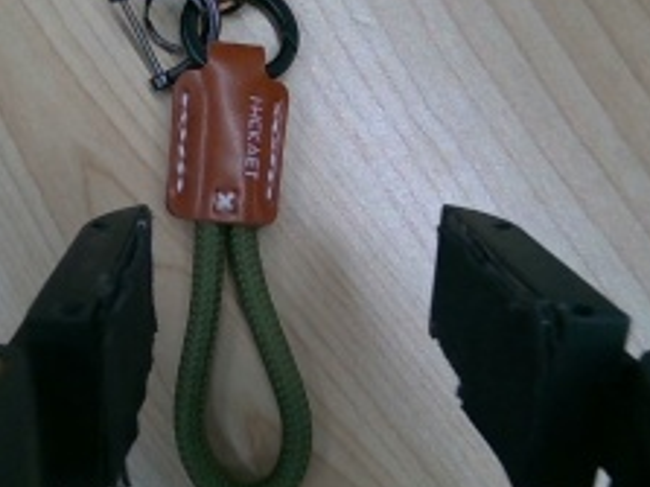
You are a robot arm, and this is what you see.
closest to cam between the spot at pixel (313, 482) and the spot at pixel (636, 418)?
spot at pixel (636, 418)
Tell me how far into the scene the spot at pixel (193, 330) sits, measured from the camera. Answer in inches. Number only.
5.5
Can you tell me whether the spot at pixel (185, 450) or the spot at pixel (88, 351) is closer to the camera?
spot at pixel (88, 351)
Distance between the spot at pixel (88, 351) and the spot at pixel (636, 418) please
Answer in inches. Number only.
2.3
What's the length of the vector from the spot at pixel (188, 48) to the spot at pixel (185, 450) in inches? Number only.
3.6
Estimate the distance from the camera to the spot at pixel (91, 377). Answer in inches. Number only.
2.8
What's the depth of the spot at pixel (188, 48) in this frame in inches? Number only.
5.5
